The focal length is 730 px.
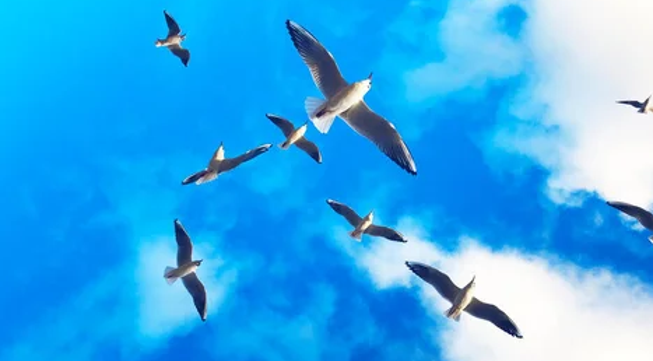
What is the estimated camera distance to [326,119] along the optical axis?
1129cm

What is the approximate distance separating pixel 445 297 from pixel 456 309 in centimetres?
64

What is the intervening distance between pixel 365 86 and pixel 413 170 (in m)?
1.54

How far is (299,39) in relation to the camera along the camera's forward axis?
11415 millimetres

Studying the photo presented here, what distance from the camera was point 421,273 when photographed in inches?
548

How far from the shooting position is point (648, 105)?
66.5ft

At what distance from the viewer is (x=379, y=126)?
11865mm

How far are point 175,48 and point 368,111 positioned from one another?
695 cm

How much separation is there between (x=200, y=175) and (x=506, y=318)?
6749 millimetres

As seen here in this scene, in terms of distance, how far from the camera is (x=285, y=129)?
15878 millimetres

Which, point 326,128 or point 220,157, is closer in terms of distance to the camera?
point 326,128

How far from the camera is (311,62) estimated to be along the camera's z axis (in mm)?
11487

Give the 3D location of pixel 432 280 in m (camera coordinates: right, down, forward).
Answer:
(2.02, 1.90, 13.84)

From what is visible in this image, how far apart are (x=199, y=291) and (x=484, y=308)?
594 centimetres

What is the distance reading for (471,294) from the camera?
43.9 feet

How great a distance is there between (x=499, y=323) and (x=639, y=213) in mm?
4153

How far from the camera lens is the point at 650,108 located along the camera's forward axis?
2042 centimetres

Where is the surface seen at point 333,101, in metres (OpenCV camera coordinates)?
(0.11, -1.22, 11.25)

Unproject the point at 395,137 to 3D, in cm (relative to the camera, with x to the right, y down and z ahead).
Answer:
(111, -69, 1182)

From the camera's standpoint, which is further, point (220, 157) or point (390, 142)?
point (220, 157)
